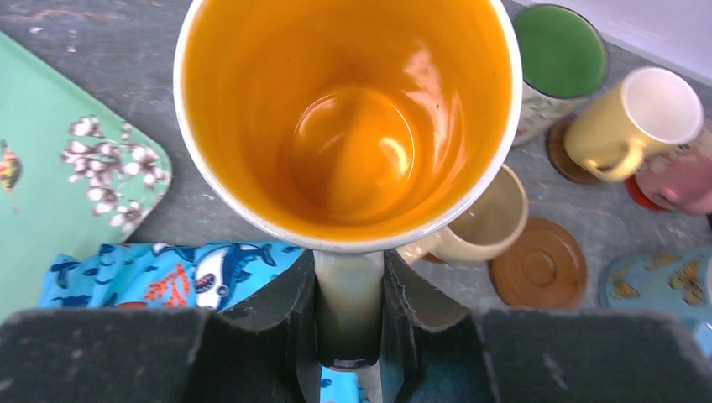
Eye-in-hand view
### What's the 3D distance the bare brown coaster near column 537, row 264 to the beige cup near column 483, row 219?
The vector from the bare brown coaster near column 537, row 264 to the beige cup near column 483, row 219 has a length of 10.0 centimetres.

### How far off is the blue-grey coaster near column 655, row 281 from whoever took this picture?
The z-distance from the camera to the blue-grey coaster near column 655, row 281 is 33.8 centimetres.

### What's the distance to the beige cup near column 483, row 219 from the camera position?
Judging by eye, the beige cup near column 483, row 219 is 35.5 centimetres from the camera.

### the cream orange-lined cup near column 348, row 118 or the bare brown coaster near column 537, row 264 nearer to camera
The cream orange-lined cup near column 348, row 118 and the bare brown coaster near column 537, row 264 differ in depth, and the closer of them is the cream orange-lined cup.

